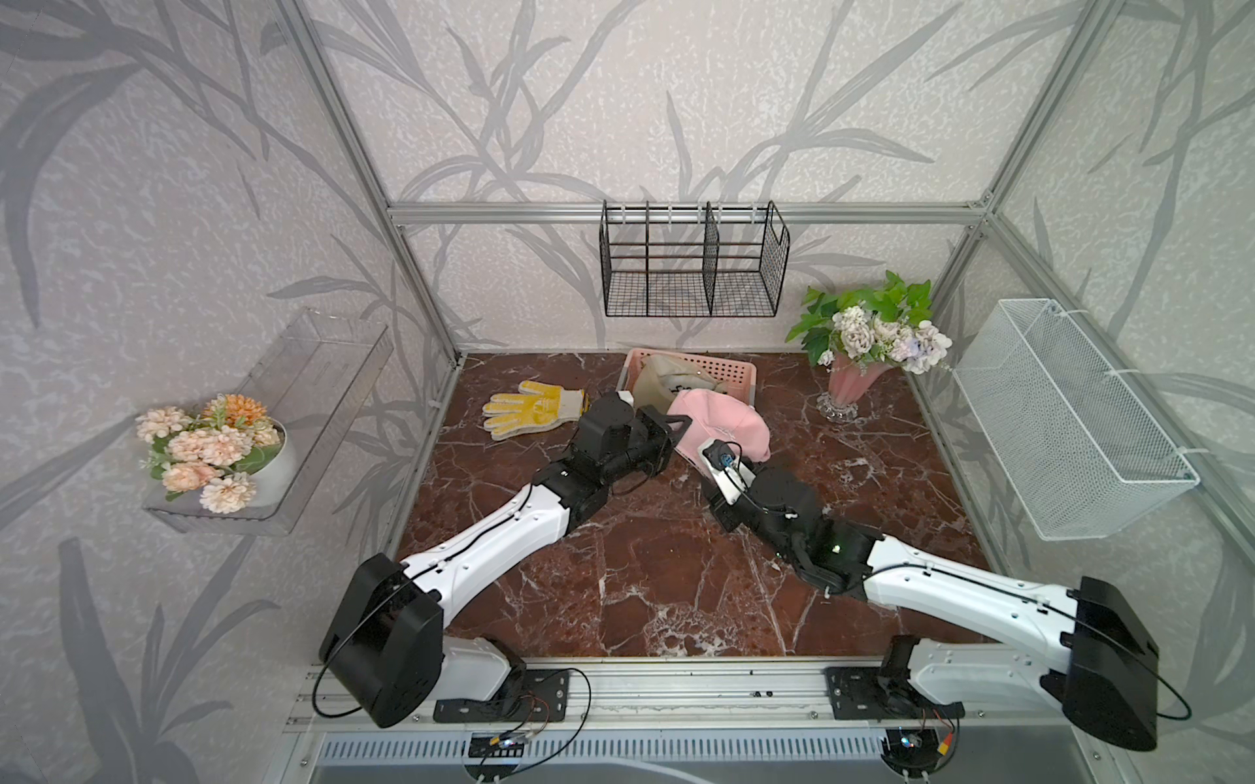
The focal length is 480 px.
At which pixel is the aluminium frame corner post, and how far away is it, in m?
(955, 271), 1.057 m
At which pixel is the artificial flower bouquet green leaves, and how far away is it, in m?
(858, 326), 0.855 m
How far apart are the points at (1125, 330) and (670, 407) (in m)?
0.685
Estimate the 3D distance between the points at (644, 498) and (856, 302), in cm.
55.5
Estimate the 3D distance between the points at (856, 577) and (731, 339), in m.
0.799
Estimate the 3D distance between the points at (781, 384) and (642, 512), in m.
0.478
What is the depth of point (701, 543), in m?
0.910
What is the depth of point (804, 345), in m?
0.930
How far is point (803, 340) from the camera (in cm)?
93.5
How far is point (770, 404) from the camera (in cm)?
112.5
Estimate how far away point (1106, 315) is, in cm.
73.7
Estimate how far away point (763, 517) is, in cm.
57.9
